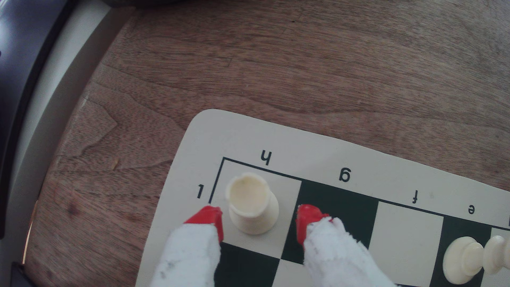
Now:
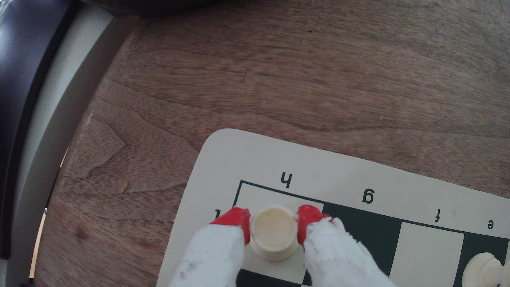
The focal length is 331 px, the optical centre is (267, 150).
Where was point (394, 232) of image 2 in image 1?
[371, 211]
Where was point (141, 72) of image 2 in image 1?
[134, 58]
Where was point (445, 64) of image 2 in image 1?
[425, 54]
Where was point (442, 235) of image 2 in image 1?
[421, 217]
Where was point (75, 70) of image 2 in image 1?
[72, 57]
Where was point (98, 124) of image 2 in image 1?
[93, 106]
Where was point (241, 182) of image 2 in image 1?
[224, 158]
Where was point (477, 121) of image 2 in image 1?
[456, 108]
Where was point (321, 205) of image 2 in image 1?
[299, 182]
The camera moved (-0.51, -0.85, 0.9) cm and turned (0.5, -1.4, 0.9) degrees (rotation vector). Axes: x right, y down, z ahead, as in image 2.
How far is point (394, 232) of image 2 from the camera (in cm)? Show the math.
In image 1: (371, 211)
Lens distortion: too large to triangulate
Depth ≈ 13.2 cm
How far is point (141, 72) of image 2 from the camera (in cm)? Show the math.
In image 1: (134, 58)
Lens distortion: too large to triangulate
Depth ≈ 17.0 cm
